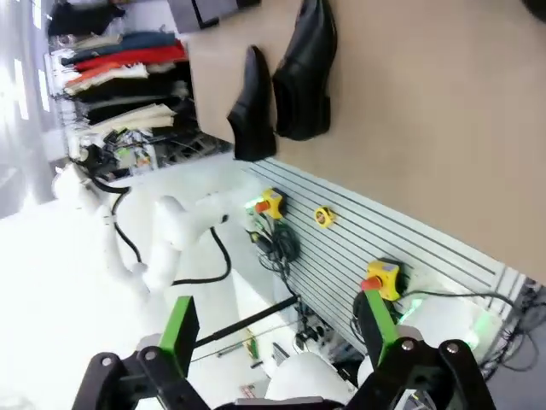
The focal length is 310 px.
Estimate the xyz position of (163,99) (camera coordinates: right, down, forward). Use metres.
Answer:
(-0.739, -0.747, 1.897)

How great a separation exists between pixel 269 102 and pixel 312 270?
0.590 metres

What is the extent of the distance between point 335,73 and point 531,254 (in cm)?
42.4

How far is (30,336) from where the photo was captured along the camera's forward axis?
1.257m

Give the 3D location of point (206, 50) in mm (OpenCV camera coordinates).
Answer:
(-221, -525, 907)

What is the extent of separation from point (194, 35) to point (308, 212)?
734 mm

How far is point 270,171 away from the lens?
1076 millimetres

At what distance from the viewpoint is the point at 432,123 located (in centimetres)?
37.7

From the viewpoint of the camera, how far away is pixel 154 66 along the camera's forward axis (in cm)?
171.1

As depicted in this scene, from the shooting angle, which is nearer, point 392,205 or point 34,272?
point 392,205

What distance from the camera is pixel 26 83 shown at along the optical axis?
3.672m

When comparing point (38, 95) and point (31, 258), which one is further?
point (38, 95)

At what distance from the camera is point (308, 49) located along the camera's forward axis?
0.458 m

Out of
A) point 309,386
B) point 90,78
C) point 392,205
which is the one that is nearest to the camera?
point 309,386

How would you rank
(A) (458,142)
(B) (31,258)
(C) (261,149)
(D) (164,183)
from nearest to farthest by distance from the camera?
(A) (458,142) < (C) (261,149) < (B) (31,258) < (D) (164,183)

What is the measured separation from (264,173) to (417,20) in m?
0.839

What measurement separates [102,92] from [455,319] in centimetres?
200.1

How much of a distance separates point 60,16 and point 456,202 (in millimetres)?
2196

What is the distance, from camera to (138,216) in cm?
186.0

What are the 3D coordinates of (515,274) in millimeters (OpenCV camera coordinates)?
(437, 115, 427)

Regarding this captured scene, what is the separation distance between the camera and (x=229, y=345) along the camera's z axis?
1861 mm

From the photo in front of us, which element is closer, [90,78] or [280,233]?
[280,233]

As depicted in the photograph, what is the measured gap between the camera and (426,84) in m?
0.363
